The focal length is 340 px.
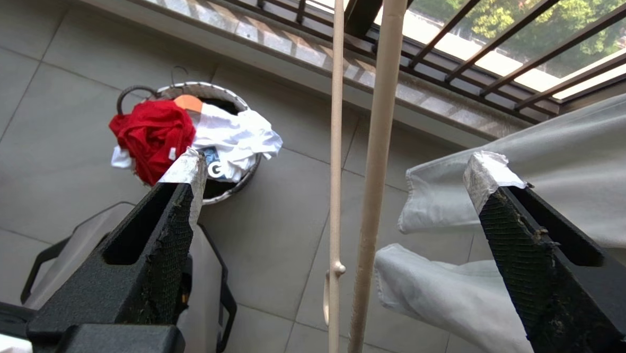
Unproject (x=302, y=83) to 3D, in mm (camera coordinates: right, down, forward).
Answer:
(-40, -338, 1259)

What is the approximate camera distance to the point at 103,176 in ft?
4.06

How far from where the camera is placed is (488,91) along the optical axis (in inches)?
42.60

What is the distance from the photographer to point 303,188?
131.9 centimetres

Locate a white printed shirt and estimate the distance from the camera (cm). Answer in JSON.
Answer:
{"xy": [234, 132], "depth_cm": 95.8}

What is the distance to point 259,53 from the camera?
3.791 feet

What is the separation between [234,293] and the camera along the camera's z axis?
1.26m

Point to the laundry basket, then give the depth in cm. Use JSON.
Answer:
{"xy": [222, 93], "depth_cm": 99.6}

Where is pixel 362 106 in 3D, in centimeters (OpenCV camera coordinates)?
(18.1, -25.7, 128.2)

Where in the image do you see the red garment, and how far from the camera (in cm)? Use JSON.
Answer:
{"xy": [152, 132], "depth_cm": 88.3}

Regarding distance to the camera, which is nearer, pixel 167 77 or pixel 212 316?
pixel 212 316

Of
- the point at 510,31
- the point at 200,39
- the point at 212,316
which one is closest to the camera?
the point at 510,31

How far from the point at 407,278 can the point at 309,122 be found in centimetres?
81.7

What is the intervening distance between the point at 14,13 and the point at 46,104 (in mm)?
362

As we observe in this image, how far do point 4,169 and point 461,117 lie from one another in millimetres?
1584

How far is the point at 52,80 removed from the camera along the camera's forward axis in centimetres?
124.3

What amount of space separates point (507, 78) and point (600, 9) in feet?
0.97

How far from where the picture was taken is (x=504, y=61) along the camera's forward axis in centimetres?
99.7

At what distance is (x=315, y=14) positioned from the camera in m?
1.05
